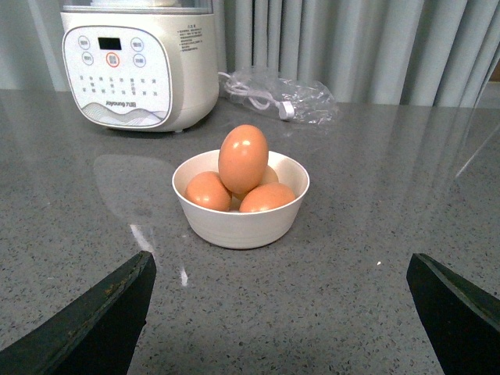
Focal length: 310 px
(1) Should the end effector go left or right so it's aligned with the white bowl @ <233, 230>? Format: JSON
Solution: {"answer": "left"}
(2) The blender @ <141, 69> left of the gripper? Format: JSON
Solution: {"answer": true}
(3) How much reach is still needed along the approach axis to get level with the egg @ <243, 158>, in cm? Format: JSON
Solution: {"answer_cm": 15.8}
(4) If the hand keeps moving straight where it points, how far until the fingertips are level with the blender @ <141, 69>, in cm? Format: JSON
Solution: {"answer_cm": 35.4}
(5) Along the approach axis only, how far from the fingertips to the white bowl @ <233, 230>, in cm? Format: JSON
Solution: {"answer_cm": 11.5}
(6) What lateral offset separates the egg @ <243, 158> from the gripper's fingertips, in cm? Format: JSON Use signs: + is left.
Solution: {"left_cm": 1.5}
